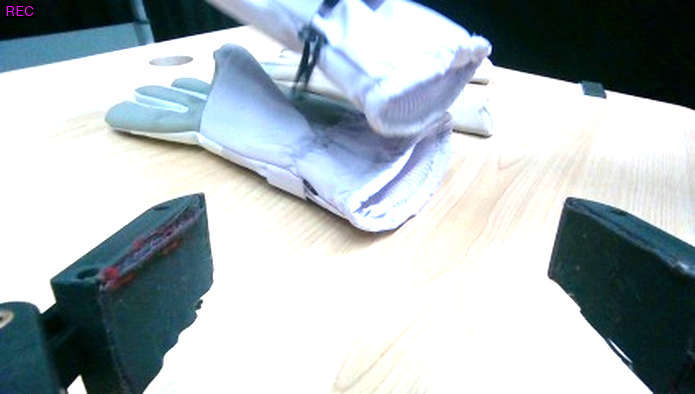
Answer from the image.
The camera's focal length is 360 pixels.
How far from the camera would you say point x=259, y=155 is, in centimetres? Approx. 21.5 centimeters
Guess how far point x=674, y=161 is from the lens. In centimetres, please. Approx. 26.5 centimeters
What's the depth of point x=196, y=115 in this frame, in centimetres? Approx. 24.6 centimeters
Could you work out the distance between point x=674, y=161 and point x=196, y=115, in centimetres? Approx. 35.2 centimeters
